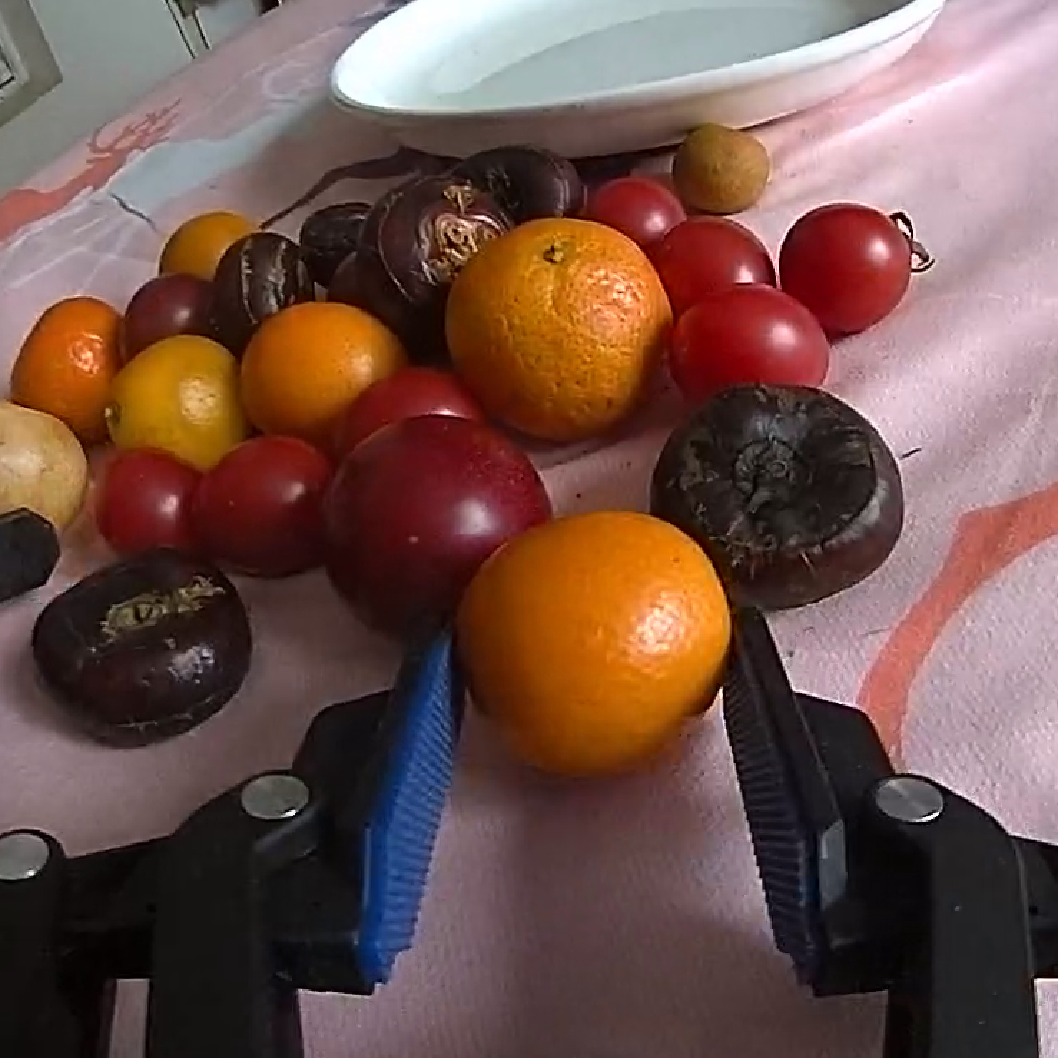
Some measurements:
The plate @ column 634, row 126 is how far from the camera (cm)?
I'd say 24.2 cm.
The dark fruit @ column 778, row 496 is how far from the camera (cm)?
I'd say 13.8 cm.
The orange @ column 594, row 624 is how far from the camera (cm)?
I'd say 10.7 cm.
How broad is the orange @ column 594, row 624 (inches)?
Approximately 1.4 in.
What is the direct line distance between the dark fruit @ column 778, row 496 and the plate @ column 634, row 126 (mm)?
It comes to 141 mm.
